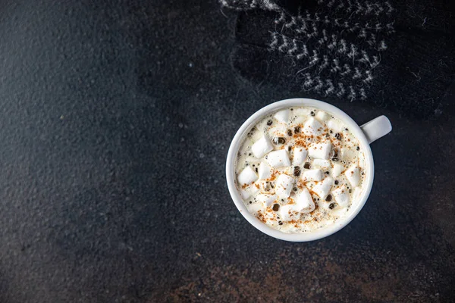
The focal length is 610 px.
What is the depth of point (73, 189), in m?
0.468
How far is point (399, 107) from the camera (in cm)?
45.1
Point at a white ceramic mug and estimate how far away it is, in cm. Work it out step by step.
Pixel: (356, 130)
Endpoints: (232, 198), (391, 127)
Span in pixels = √((391 − 232)² + (198 − 127)²) = 174 px
Physical span ≈ 11.6 cm
Distance = focal length × physical span / span in pixels = 610 × 11.6 / 174 = 40.7 cm
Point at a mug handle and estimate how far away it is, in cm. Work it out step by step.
Pixel: (376, 128)
Endpoints: (365, 135), (390, 121)
Span in pixels = √((390 − 365)² + (135 − 121)²) = 29 px
Physical span ≈ 1.9 cm
Distance = focal length × physical span / span in pixels = 610 × 1.9 / 29 = 40.0 cm
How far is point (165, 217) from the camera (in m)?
0.462
